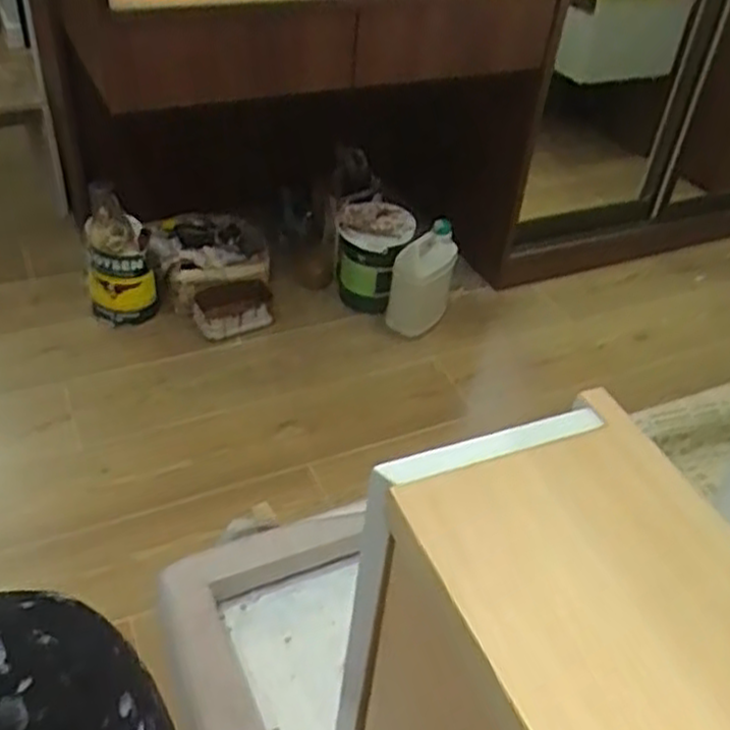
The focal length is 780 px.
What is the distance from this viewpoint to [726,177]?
85.01 inches

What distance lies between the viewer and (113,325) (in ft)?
5.920

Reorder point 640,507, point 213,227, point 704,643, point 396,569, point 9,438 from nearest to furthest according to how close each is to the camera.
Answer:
point 704,643
point 640,507
point 396,569
point 9,438
point 213,227

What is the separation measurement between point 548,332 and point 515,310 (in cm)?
10.2

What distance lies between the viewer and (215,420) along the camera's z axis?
5.268ft

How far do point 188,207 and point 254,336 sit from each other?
1.398 ft

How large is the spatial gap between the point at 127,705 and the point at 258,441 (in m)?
1.210

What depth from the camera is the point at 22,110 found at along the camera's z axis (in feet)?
6.849

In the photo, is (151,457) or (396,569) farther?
(151,457)

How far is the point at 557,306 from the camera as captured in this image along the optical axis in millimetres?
2067

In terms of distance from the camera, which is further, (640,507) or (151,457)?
(151,457)

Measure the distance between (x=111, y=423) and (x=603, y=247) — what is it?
1.374 meters

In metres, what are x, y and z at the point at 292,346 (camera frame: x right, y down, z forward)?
(-0.167, -0.042, 1.809)

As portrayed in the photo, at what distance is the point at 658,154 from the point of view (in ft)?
7.161

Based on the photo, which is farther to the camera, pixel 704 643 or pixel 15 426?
pixel 15 426

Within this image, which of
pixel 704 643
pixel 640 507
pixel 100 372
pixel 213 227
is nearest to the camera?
pixel 704 643

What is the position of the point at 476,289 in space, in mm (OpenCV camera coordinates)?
(288, -194, 2010)

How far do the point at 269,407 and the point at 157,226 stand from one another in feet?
1.672

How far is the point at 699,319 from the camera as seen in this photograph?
2.078 m

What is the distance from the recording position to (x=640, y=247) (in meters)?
2.197

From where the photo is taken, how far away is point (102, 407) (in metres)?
1.603

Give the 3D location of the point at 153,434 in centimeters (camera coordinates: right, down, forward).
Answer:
(-42.5, 13.9, 156.7)

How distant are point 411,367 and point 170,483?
22.63 inches
